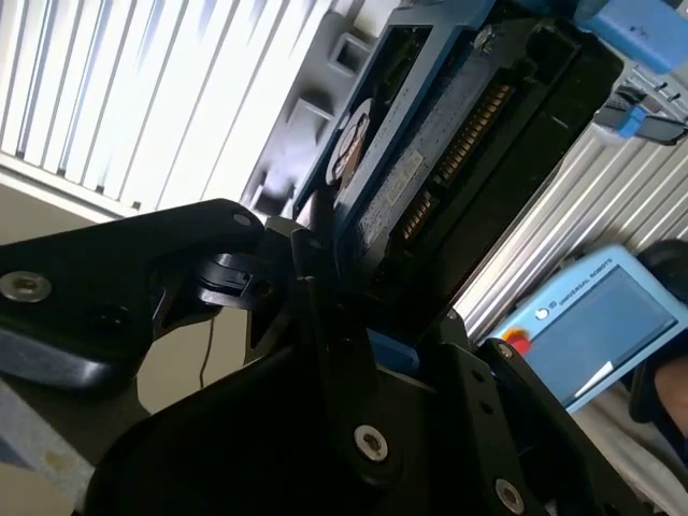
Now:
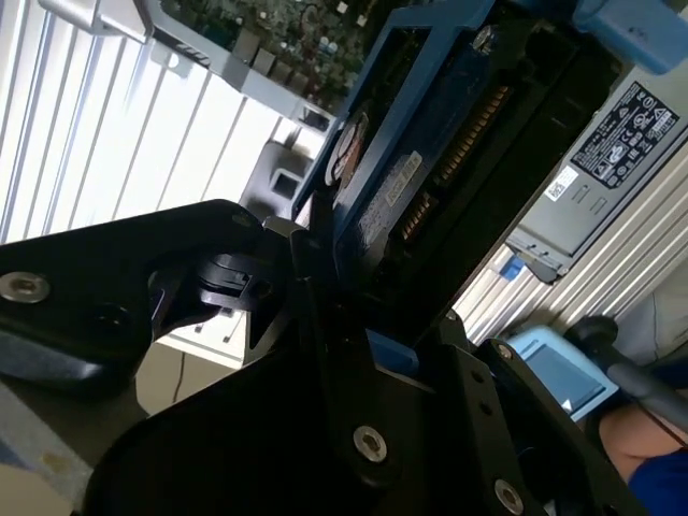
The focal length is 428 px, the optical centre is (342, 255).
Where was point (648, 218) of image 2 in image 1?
out of view
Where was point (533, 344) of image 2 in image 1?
[605, 265]
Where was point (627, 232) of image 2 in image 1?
out of view
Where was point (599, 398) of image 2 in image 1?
[667, 335]
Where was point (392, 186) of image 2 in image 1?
moved
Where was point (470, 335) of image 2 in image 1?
[533, 260]
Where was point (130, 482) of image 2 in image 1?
on the gripper
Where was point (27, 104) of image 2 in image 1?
out of view
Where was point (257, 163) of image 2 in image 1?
[313, 42]
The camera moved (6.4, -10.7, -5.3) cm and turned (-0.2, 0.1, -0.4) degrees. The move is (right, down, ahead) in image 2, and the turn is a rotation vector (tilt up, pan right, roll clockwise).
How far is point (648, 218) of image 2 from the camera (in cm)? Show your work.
Match in image 1: out of view, so can't triangulate
Estimated depth ≈ 52.7 cm
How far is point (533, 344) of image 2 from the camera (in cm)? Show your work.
Match in image 1: (605, 265)
Lens distortion: small
With the camera's turn undone = (605, 265) rotated by (0.2, -0.1, 0.4) degrees = (604, 265)
Disparity in y = 265 - 344 = -79 px
Pixels from centre = 265 - 255 = 10 px
Depth = (focal length × move down - pixels from centre × move ahead) / disparity = (428 × (-10.7) - 10 × (-5.3)) / (-79) = (-4579.6 - (-53)) / (-79) = -4526.6 / (-79) = 57.3 cm
